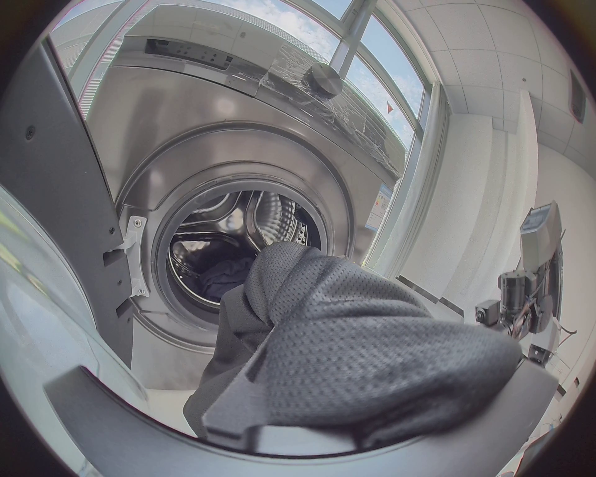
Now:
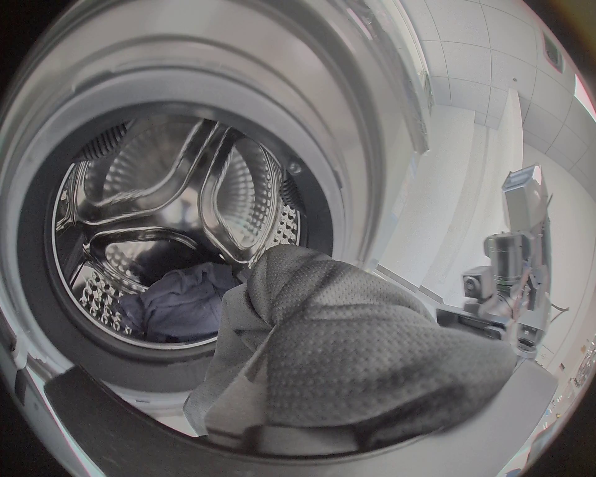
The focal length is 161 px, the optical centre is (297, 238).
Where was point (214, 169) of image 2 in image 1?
[254, 196]
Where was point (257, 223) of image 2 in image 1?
[283, 232]
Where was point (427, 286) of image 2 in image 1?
[449, 298]
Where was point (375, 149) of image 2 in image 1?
[342, 190]
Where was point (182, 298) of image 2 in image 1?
[231, 278]
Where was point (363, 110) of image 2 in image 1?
[331, 172]
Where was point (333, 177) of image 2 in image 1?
[315, 209]
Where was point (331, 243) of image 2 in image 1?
[319, 241]
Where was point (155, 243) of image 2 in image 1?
[211, 243]
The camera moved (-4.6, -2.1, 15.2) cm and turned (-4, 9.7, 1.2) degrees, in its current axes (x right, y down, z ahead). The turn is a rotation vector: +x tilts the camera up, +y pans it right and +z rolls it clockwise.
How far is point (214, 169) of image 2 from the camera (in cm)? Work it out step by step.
In image 1: (254, 196)
Lens distortion: too large to triangulate
Depth by eye ~ 30.1 cm
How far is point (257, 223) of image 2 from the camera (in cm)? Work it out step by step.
In image 1: (283, 232)
Lens distortion: small
Corrected for the turn = (283, 232) rotated by (4, -9.7, -1.2) degrees = (254, 221)
Shift in x = 254 - 257 = -3 px, too small to triangulate
Depth by eye ~ 45.7 cm
